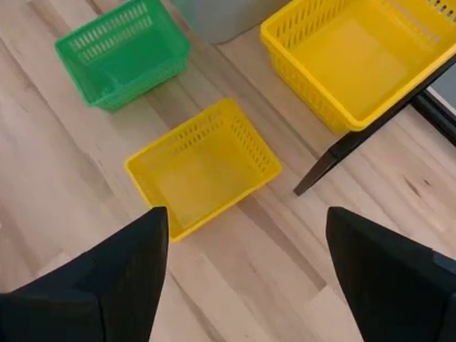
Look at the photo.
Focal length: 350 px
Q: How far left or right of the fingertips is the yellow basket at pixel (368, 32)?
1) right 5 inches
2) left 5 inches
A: 1
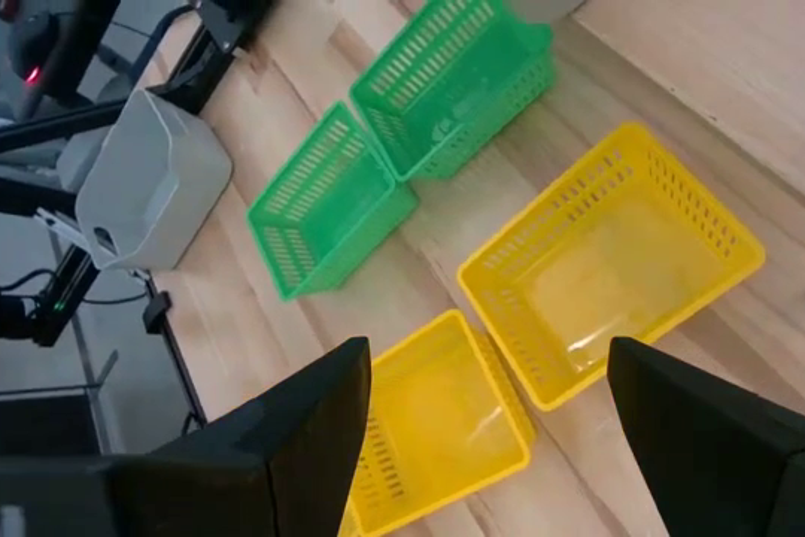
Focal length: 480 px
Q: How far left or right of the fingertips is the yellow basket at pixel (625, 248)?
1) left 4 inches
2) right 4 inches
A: 2
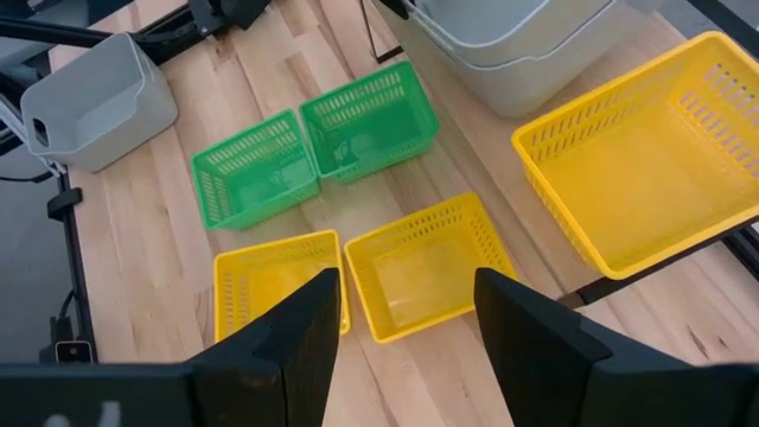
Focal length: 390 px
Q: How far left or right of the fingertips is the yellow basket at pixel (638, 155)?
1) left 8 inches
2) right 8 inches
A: 2
